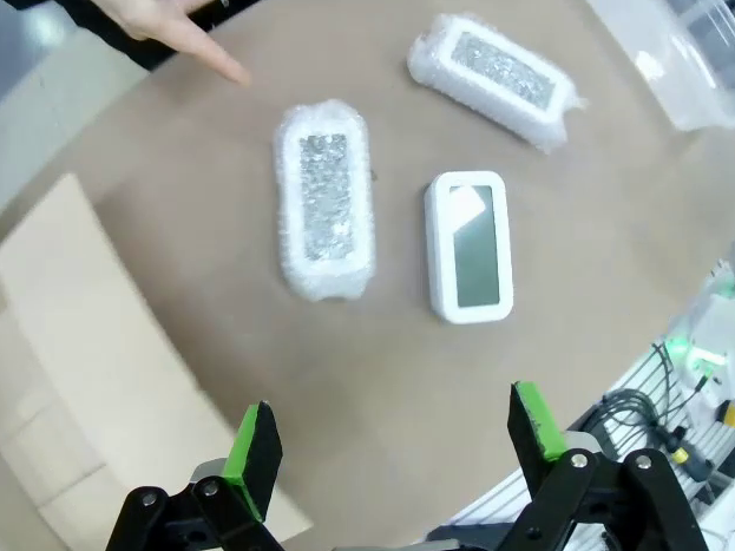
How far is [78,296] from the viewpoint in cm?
27.6

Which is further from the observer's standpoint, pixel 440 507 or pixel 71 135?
pixel 71 135

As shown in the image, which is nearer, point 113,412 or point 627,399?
point 113,412

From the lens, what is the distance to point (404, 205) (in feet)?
1.362

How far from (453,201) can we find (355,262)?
0.342ft

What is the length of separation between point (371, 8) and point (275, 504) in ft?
1.626

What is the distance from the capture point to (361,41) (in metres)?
0.412

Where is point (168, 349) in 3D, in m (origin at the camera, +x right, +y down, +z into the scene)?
(-0.143, 0.053, 0.281)

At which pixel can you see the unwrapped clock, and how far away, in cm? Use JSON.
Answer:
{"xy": [468, 243], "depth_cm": 37.5}

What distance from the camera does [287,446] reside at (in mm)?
405

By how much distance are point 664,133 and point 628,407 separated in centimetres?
43.2

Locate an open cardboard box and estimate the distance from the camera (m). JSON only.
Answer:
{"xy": [84, 382], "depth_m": 0.279}

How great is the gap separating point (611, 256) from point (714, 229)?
0.696 ft

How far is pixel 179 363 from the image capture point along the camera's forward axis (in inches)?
11.09

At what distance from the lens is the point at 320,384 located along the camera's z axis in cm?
40.8

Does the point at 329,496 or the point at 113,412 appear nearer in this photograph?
the point at 113,412

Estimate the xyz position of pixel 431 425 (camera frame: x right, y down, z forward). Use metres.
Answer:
(0.066, 0.155, 0.419)

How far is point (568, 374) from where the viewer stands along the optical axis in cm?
43.4

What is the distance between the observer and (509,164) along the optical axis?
426 millimetres
